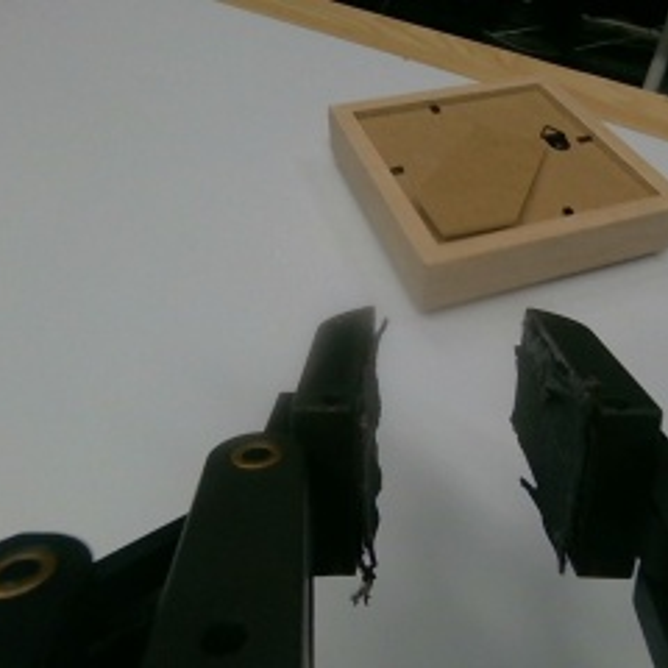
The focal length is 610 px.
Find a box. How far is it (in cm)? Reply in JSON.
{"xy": [510, 199], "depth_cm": 24.3}
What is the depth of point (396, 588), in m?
0.172
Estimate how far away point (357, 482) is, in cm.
7.8
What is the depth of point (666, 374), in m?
0.227
